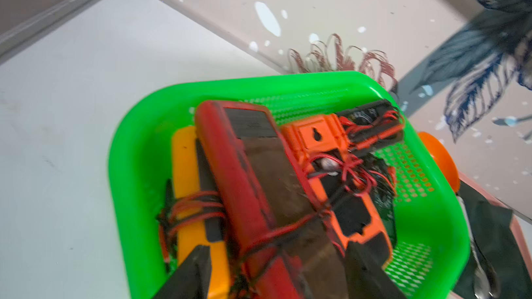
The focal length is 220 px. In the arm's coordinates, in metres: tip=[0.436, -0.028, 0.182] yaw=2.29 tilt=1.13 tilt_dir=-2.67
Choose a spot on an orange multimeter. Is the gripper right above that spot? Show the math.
Orange multimeter: at (316, 136)
Spot straight below the gripper: (228, 265)
Offset right in the image ≈ 0.090 m
Offset up in the image ≈ 0.124 m
Image right, in the arm's axes = (cos(yaw), sin(yaw)) = (cos(2.29), sin(2.29)) = (-0.659, 0.752)
Image up, in the arm's axes = (-sin(yaw), cos(yaw)) = (-0.752, -0.659)
Move = offset right * image right + offset up * image up = 0.090 * (-0.659, 0.752) + 0.124 * (-0.752, -0.659) = (-0.153, -0.014) m
Goal = tip + move = (0.436, -0.028) + (-0.153, -0.014) = (0.283, -0.042) m
Distance to move = sqrt((-0.153)^2 + (-0.014)^2) = 0.154 m
Lined up (within 0.02 m)? 0.154 >= 0.02, so no
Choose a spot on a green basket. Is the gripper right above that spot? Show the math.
Green basket: at (425, 268)
Spot straight below the gripper: (228, 265)
Offset right in the image ≈ 0.234 m
Offset up in the image ≈ 0.004 m
Image right, in the arm's axes = (cos(yaw), sin(yaw)) = (cos(2.29), sin(2.29)) = (-0.659, 0.752)
Image up, in the arm's axes = (-sin(yaw), cos(yaw)) = (-0.752, -0.659)
Move = offset right * image right + offset up * image up = 0.234 * (-0.659, 0.752) + 0.004 * (-0.752, -0.659) = (-0.157, 0.173) m
Goal = tip + move = (0.436, -0.028) + (-0.157, 0.173) = (0.279, 0.145) m
Distance to move = sqrt((-0.157)^2 + 0.173^2) = 0.234 m
Lined up (within 0.02 m)? 0.234 >= 0.02, so no
